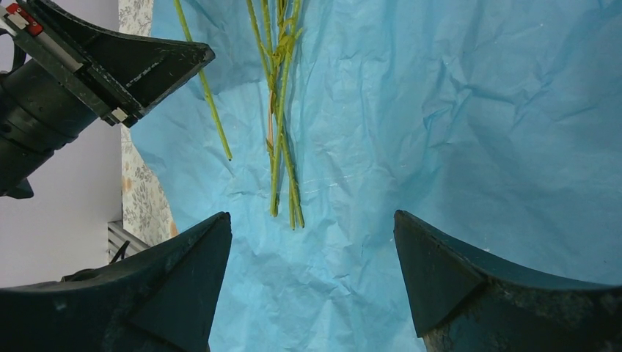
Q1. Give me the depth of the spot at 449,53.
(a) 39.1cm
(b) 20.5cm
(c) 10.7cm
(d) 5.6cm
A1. b

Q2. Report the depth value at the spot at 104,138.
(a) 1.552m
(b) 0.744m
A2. b

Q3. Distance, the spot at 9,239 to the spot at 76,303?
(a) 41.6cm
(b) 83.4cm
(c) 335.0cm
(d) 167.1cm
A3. b

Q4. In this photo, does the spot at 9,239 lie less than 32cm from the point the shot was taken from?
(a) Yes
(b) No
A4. b

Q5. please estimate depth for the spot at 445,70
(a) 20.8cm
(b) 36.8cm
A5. a

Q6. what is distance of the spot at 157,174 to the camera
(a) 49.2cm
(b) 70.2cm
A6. a

